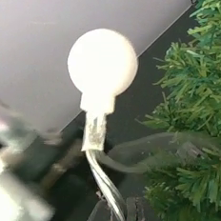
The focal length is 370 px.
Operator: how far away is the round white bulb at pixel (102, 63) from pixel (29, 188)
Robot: 63 millimetres.
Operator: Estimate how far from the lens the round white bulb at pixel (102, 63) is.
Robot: 89 millimetres.
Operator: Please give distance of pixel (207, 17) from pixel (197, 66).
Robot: 70 millimetres.
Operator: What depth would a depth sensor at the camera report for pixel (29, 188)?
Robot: 132 millimetres.
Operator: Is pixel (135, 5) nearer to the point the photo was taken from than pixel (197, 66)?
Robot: No.
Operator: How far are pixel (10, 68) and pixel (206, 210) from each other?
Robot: 587 millimetres.
